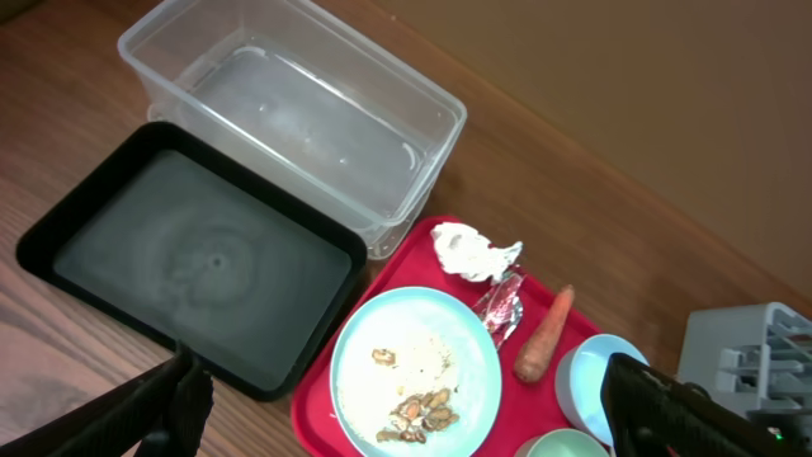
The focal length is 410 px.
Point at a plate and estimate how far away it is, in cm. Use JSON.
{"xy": [421, 310], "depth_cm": 46.2}
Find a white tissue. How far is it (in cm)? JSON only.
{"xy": [475, 260], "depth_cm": 48.2}
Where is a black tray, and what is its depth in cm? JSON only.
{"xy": [175, 241], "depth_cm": 42.5}
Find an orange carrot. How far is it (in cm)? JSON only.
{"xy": [534, 357], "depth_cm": 45.4}
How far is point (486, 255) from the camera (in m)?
0.484
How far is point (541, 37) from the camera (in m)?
0.556
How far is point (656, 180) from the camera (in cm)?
63.8
